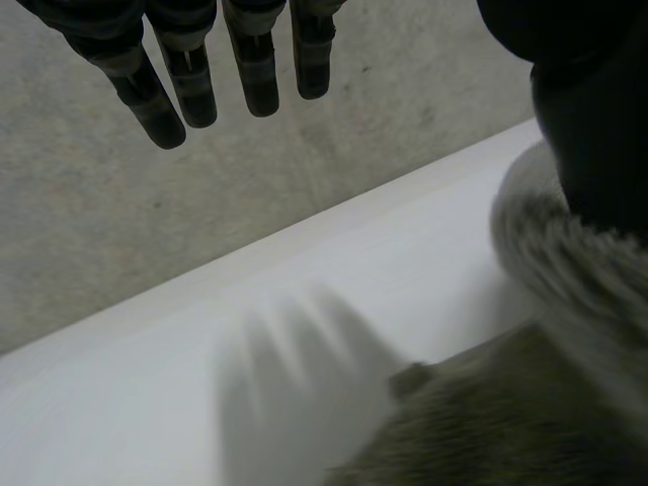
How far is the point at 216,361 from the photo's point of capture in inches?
11.23

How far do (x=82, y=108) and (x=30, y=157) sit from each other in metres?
0.084

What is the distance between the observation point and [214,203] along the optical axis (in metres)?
0.547

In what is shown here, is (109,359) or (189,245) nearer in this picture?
(109,359)

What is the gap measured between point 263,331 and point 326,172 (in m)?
0.339

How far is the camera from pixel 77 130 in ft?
1.583

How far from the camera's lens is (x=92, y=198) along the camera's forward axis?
50.1 cm

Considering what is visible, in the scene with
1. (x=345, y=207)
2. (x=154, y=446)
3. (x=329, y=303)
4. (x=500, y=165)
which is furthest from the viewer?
(x=345, y=207)

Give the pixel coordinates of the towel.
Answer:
(527, 406)

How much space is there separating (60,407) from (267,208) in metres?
0.342

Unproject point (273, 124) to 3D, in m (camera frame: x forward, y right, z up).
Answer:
(0.552, -0.071, 0.170)

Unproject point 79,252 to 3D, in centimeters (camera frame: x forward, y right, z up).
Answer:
(50.7, -31.5, -0.8)

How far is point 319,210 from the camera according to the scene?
1.948 ft

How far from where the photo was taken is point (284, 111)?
1.815ft

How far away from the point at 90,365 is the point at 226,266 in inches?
7.31

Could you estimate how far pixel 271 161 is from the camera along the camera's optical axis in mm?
561

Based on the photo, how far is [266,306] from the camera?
0.339 meters
